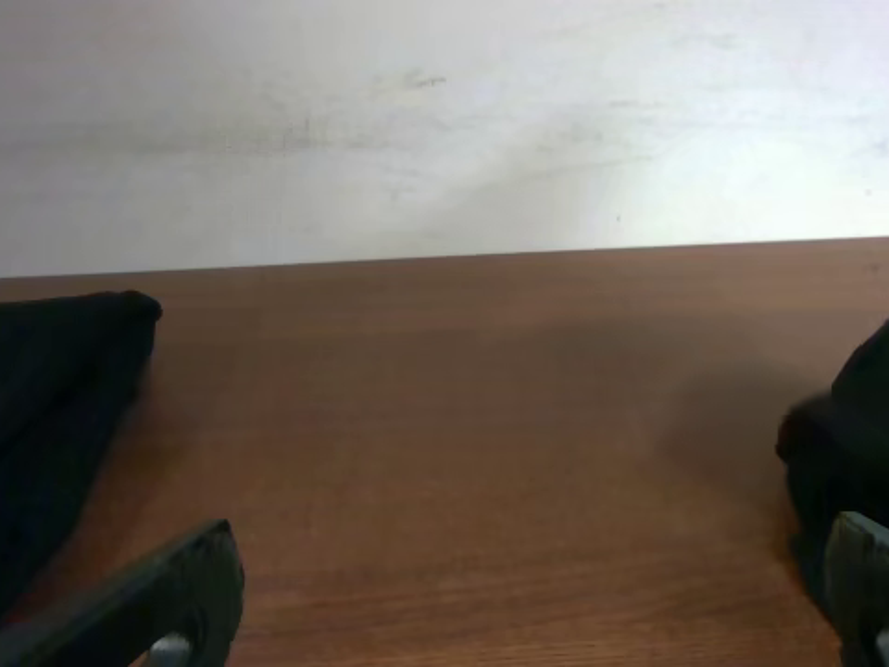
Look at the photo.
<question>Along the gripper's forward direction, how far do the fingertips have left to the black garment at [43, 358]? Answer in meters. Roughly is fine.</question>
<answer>About 0.22 meters, forward only.</answer>
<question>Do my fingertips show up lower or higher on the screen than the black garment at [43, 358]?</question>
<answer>The fingertips are lower in the shot.</answer>
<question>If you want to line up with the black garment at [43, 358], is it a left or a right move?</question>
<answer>Pretty sure it's left.</answer>
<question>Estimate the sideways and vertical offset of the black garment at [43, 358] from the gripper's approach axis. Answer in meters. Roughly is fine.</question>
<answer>It's 0.27 meters to the left and 0.08 meters down in the gripper's frame.</answer>
